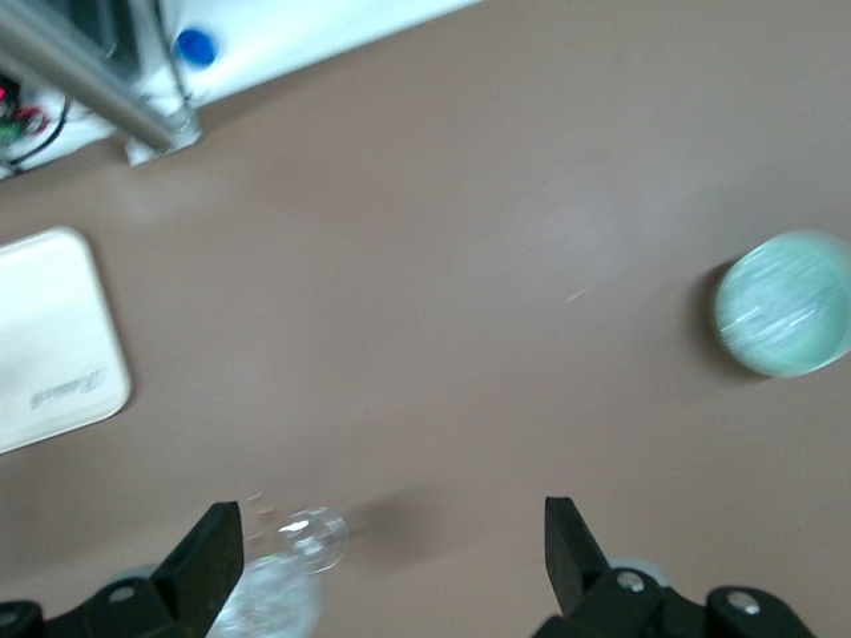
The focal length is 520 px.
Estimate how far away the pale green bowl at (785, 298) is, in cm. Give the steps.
Actual span ≈ 14.6 cm
Opposite edges: (782, 234), (782, 376)
Span in the image = 376 − 234 = 142 px
Distance = focal length × actual span ÷ span in the image = 520 × 14.6 ÷ 142 = 53.5 cm
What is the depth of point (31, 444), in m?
0.59
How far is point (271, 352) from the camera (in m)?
0.58
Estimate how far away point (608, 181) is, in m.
0.57
